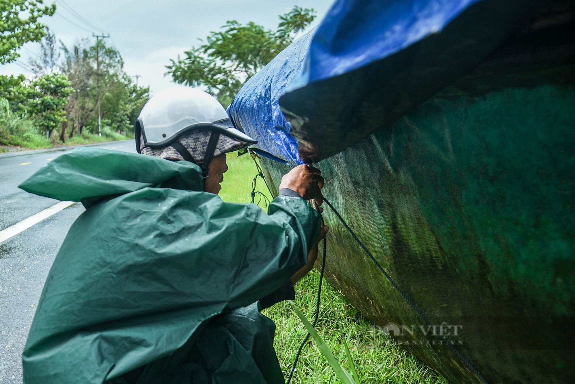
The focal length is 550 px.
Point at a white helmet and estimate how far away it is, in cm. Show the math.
Pixel: (184, 120)
Endpoints: (137, 118), (257, 141)
Size in the image = √((257 − 137)² + (141 − 118)²) = 122 px
Real size ≈ 28.3 cm
Depth = focal length × real size ÷ size in the image = 550 × 28.3 ÷ 122 = 127.6 cm
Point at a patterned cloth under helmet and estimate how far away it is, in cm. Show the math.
Pixel: (193, 146)
Endpoints: (142, 151), (244, 143)
Size in the image = √((244 − 142)² + (151 − 143)²) = 102 px
Real size ≈ 23.5 cm
Depth = focal length × real size ÷ size in the image = 550 × 23.5 ÷ 102 = 126.7 cm
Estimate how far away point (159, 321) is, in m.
0.983
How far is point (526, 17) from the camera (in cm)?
79.6
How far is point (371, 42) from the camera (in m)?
0.776
